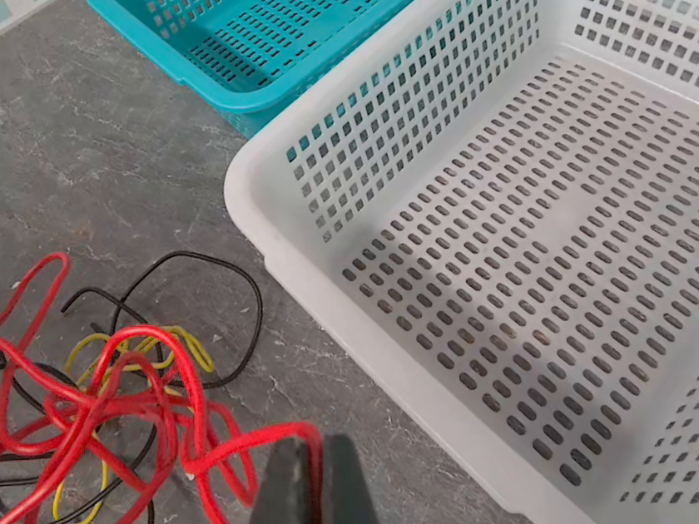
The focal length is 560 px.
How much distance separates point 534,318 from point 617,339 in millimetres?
46

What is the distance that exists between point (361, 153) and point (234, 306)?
12.9cm

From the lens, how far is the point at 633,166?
0.391 m

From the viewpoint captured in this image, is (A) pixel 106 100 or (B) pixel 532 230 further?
(A) pixel 106 100

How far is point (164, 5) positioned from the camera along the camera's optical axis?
487 millimetres

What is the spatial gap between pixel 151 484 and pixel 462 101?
0.305 m

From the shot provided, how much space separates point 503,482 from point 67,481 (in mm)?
255

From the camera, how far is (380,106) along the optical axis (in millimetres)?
352

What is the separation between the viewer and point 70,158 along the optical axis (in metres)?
0.465

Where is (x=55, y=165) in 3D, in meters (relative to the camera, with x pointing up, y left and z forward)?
(0.079, 0.255, 0.462)

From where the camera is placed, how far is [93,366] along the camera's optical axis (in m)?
0.357

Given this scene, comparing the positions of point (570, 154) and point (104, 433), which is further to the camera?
point (570, 154)

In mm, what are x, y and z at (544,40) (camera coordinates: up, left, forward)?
(171, -158, 445)

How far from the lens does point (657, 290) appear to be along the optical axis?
351 mm

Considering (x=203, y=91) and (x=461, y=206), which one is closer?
(x=203, y=91)

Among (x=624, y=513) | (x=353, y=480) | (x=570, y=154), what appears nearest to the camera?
(x=353, y=480)

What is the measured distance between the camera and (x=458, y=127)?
415 mm

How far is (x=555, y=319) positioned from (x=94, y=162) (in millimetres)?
372

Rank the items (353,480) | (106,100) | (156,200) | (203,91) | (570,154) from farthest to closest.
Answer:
(106,100) → (156,200) → (570,154) → (203,91) → (353,480)

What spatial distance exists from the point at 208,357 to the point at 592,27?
367 millimetres

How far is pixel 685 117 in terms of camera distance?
16.07 inches

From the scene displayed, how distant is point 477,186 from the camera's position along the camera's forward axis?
1.301 ft

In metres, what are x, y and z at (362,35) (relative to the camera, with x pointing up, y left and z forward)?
(0.138, -0.008, 0.344)
